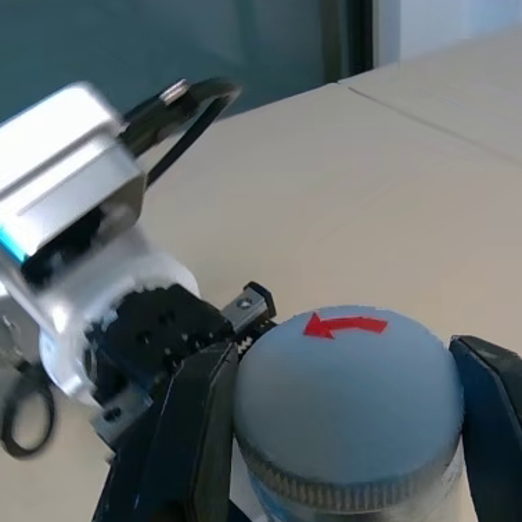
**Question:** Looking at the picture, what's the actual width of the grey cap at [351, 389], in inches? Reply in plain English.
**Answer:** Width-wise, the grey cap at [351, 389] comes in at 1.9 inches.

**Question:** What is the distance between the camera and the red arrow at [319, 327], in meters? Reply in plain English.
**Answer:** The red arrow at [319, 327] has a depth from the camera of 0.128 meters.

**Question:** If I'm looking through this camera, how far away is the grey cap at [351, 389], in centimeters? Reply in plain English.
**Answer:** In camera coordinates, the grey cap at [351, 389] has a depth of 11.4 centimeters.

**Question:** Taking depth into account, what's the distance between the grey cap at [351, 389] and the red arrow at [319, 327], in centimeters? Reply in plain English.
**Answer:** From the grey cap at [351, 389] to the red arrow at [319, 327] it is 2.0 centimeters.

